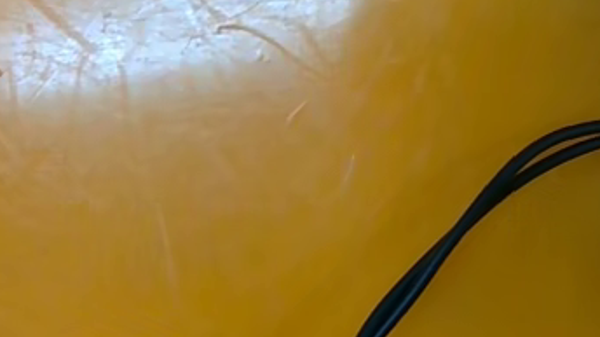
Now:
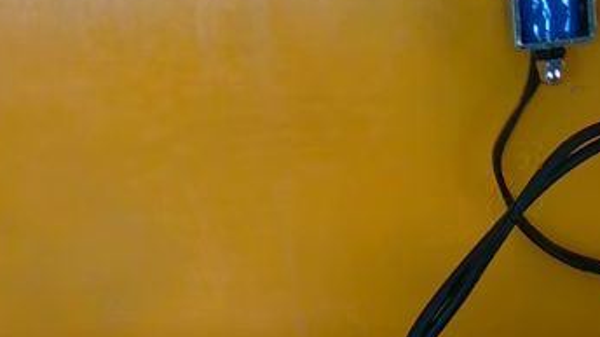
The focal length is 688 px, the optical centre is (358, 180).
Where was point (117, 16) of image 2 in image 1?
[229, 266]
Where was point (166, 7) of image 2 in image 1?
[307, 252]
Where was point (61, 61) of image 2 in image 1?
[142, 333]
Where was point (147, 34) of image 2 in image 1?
[275, 291]
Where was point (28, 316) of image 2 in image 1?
out of view
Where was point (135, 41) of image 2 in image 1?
[256, 302]
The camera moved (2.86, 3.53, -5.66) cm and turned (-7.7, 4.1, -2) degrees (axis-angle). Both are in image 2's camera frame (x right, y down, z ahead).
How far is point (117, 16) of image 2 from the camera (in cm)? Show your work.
Same point in image 1: (229, 266)
Lens distortion: small
Without the rotation = (229, 266) rotated by (7.7, -4.1, 2) degrees = (177, 168)
Parallax in y = 168 - 16 = 152 px
Pixels from centre = 168 - 180 = -12 px
Depth = (focal length * move down - pixels from centre * move ahead) / parallax = (688 * 3.53 - (-12) * (-5.66)) / 152 = (2428.64 - 67.92) / 152 = 2360.72 / 152 = 15.5 cm
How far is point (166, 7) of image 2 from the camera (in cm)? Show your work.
Same point in image 1: (307, 252)
Lens distortion: small
Without the rotation = (307, 252) rotated by (7.7, -4.1, 2) degrees = (257, 157)
Parallax in y = 157 - 7 = 150 px
Pixels from centre = 157 - 180 = -23 px
Depth = (focal length * move down - pixels from centre * move ahead) / parallax = (688 * 3.53 - (-23) * (-5.66)) / 150 = (2428.64 - 130.18) / 150 = 2298.46 / 150 = 15.3 cm
